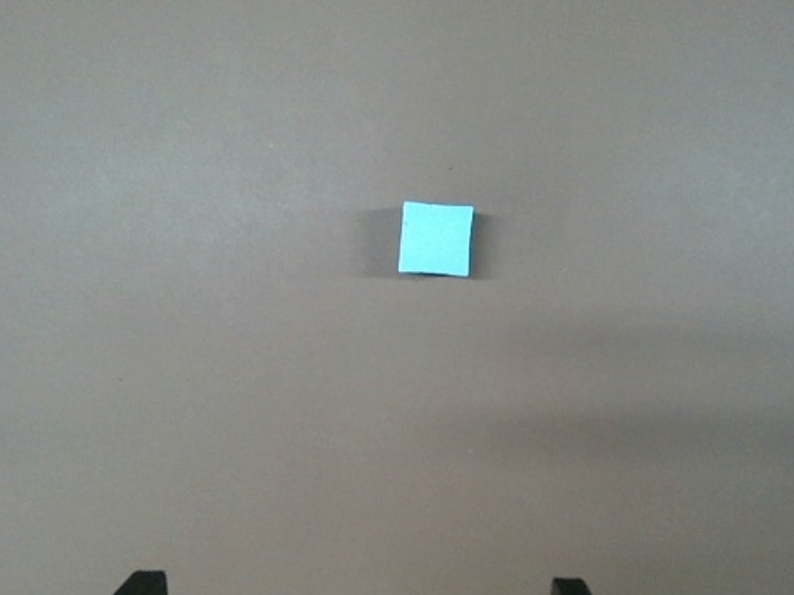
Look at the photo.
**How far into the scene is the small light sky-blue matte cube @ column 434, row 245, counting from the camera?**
21.7 in

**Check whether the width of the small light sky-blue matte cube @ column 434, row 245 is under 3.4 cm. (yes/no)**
no

